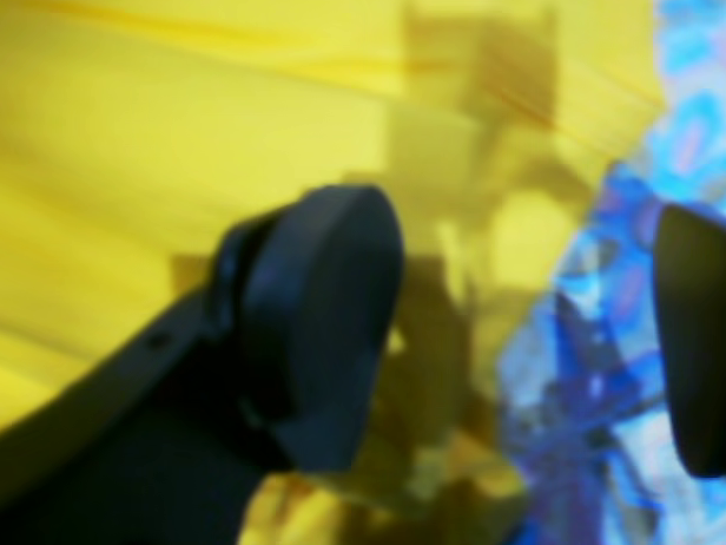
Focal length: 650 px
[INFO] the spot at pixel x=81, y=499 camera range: 6.7 cm
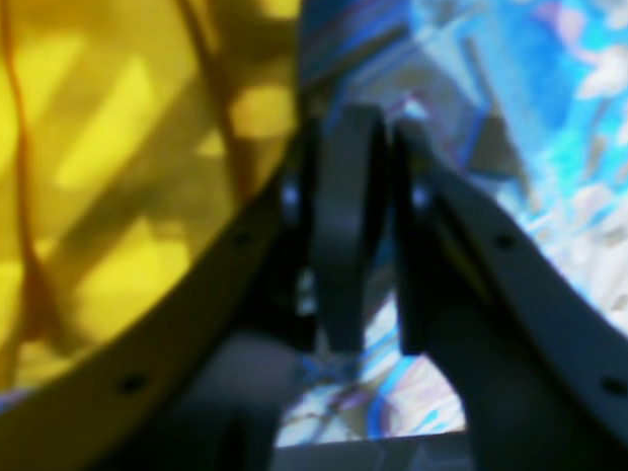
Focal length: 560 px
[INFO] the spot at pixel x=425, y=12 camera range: 10.6 cm
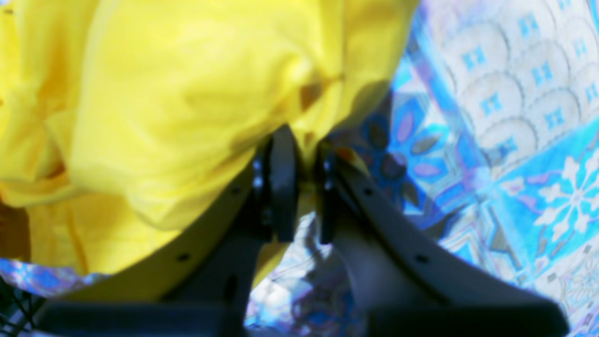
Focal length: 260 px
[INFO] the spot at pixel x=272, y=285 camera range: 18.9 cm
